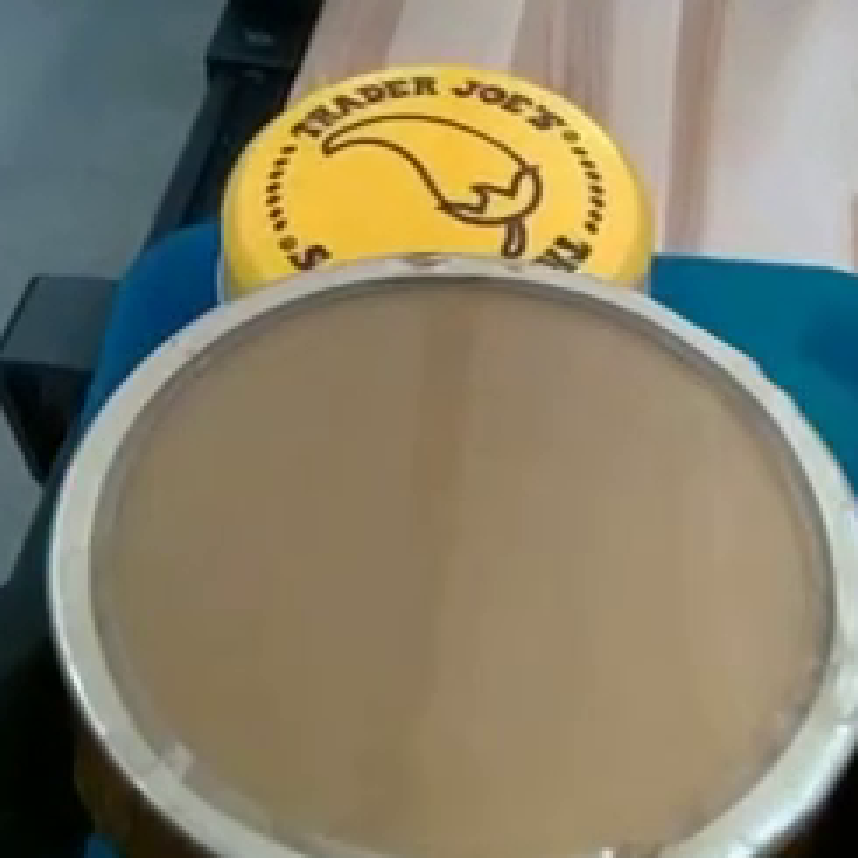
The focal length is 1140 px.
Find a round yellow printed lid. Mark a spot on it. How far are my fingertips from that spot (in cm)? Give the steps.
Where the fingertips would meet: pixel (442, 598), depth ≈ 10.9 cm
Round yellow printed lid: pixel (425, 159), depth ≈ 12.9 cm
Ahead = object depth − fingertip depth = 12.9 − 10.9 = 2.0 cm
Right of the fingertips ≈ 0.0 cm
Down from the fingertips ≈ -4.6 cm
Straight-line distance = √(ahead² + right² + down²) = √(2.0² + 0.0² + (-4.6)²) = 5.0 cm
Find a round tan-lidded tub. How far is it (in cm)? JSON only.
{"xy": [464, 579], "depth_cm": 8.2}
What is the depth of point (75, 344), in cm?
24.5
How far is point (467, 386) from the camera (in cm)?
9.3
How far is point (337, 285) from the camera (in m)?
0.10
